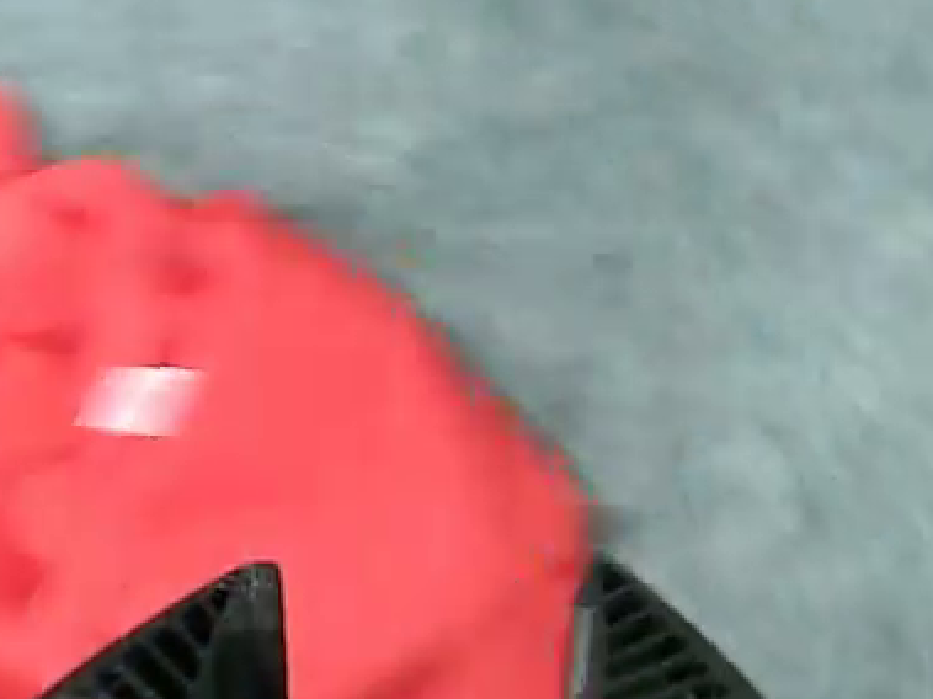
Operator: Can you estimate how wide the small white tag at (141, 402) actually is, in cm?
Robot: 1.6
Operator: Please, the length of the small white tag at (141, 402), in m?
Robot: 0.025
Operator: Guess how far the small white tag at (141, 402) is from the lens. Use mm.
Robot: 264
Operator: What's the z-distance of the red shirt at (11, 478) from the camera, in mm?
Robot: 263
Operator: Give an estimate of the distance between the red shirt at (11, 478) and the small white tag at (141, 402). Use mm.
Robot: 35
